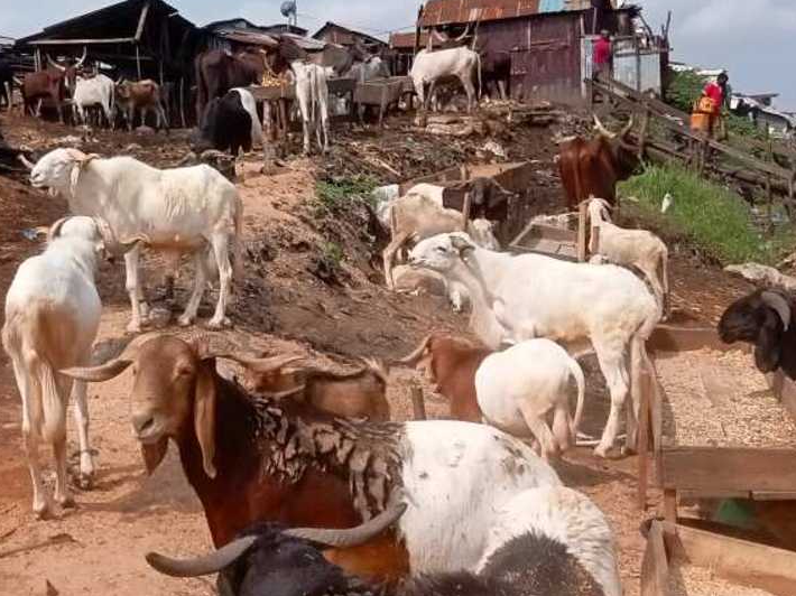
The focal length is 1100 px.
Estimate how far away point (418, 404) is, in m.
6.777
